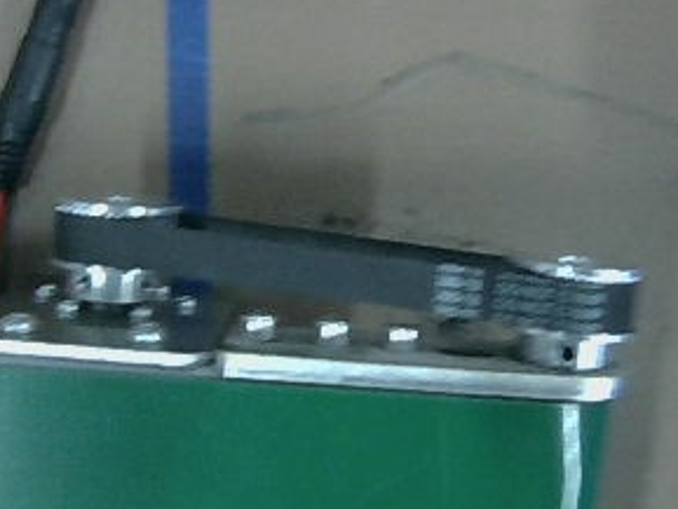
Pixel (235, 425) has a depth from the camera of 8.3 inches.
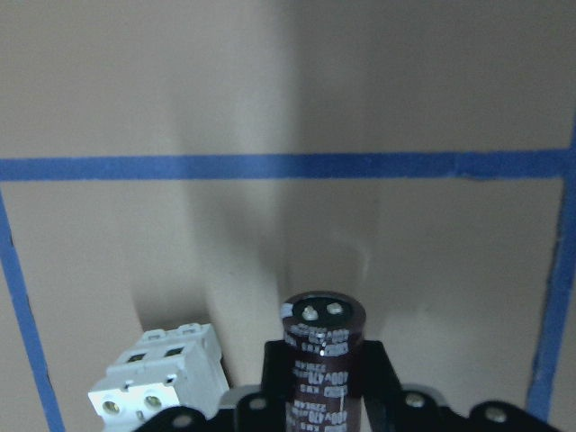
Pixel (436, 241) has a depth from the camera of 6.6 inches.
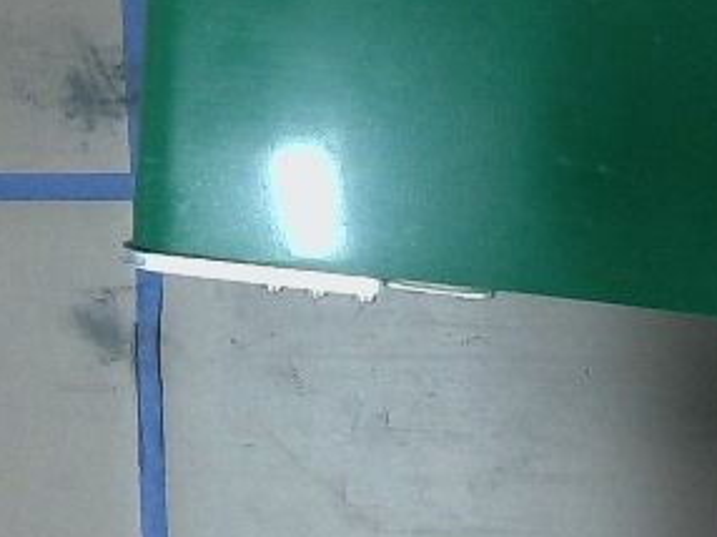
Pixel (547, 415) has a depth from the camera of 16.9 inches.
